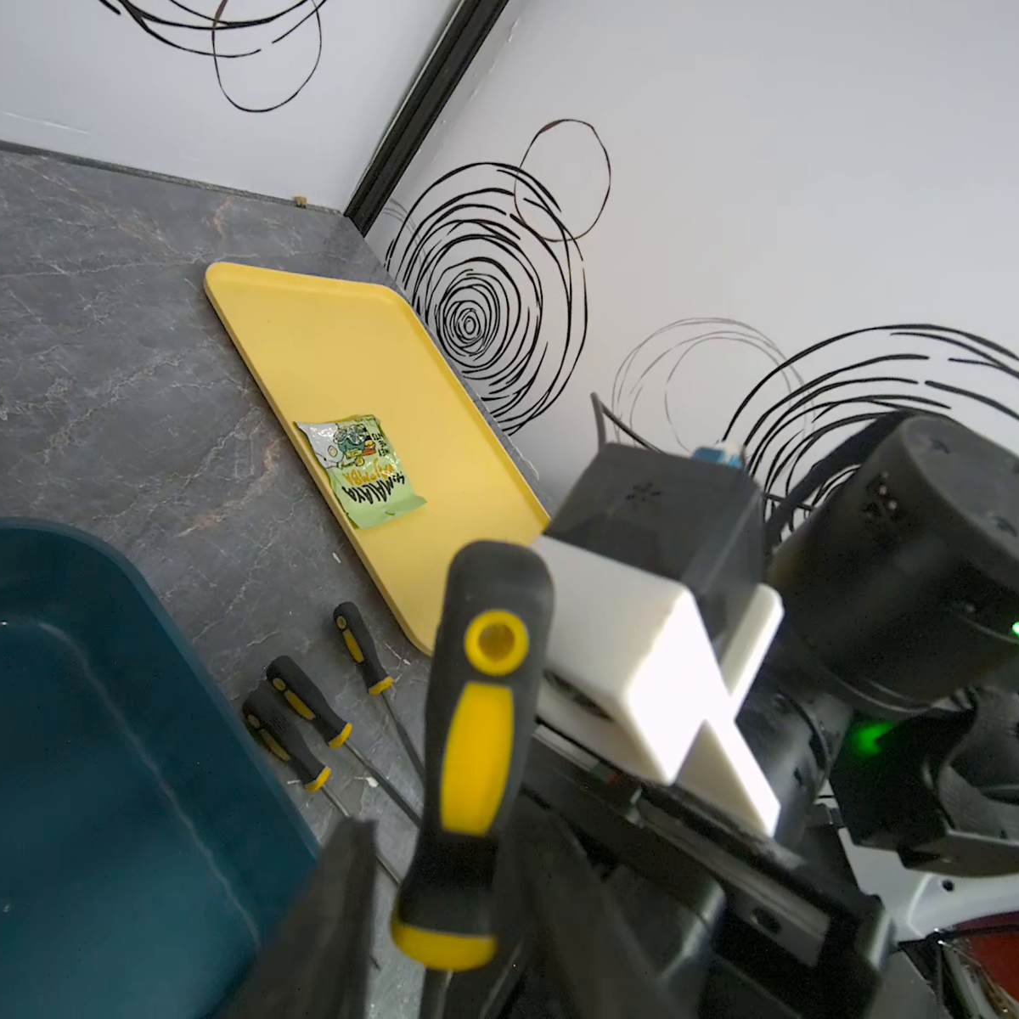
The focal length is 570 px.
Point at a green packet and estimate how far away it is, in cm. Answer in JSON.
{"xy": [367, 468], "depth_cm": 49.2}
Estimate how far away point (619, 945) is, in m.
0.06
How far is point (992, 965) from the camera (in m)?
0.66
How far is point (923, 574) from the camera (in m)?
0.14
